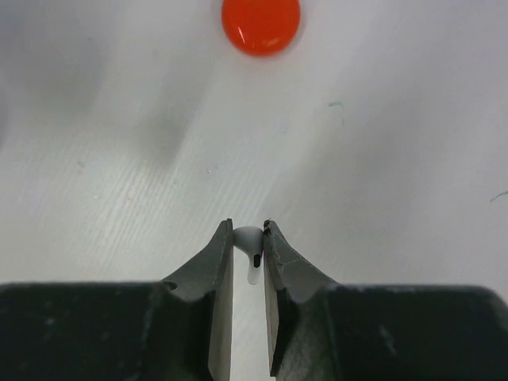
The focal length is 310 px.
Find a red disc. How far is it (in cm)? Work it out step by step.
Location: (259, 27)
Edge pixels: (224, 28), (298, 28)
Span in the image = 298 - 224 = 74 px
Actual span: about 4.6 cm
Depth = focal length * actual span / span in the image = 310 * 4.6 / 74 = 19.3 cm
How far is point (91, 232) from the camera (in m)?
0.214
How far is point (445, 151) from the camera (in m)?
0.216
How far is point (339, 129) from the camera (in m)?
0.213
